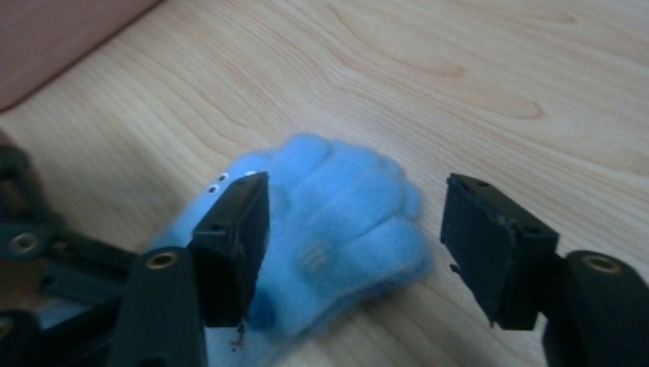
Has the spot at 120,120 got more than 0.094m of space between it and the camera? (yes/no)
yes

Please report how much more distance separates the camera from the spot at 260,127 than from the spot at 450,187.
0.080m

what is distance of the spot at 502,187 to the camera
0.139m

What's the z-distance of the spot at 556,334 from the camera?
0.063m

